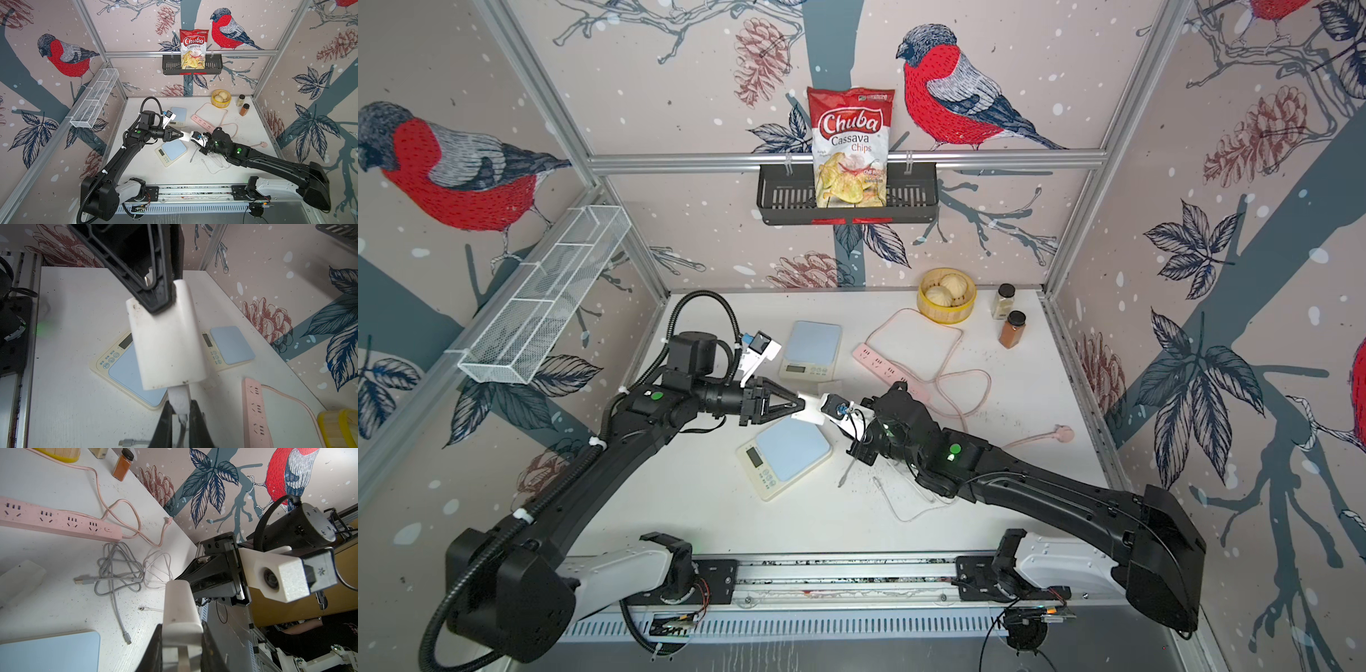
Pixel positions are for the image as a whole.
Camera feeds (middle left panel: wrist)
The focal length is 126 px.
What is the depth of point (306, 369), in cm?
47.8
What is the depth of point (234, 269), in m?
0.641
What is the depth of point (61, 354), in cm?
28.0
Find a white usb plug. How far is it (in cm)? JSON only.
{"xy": [179, 397], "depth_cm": 8.5}
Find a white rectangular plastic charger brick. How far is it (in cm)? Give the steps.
Pixel: (166, 344)
Edge pixels: (133, 342), (199, 328)
Apparent size = √((199 - 133)² + (342 - 328)²) = 67 px
True size ≈ 4.4 cm
Depth = focal length · true size / apparent size = 126 · 4.4 / 67 = 8.3 cm
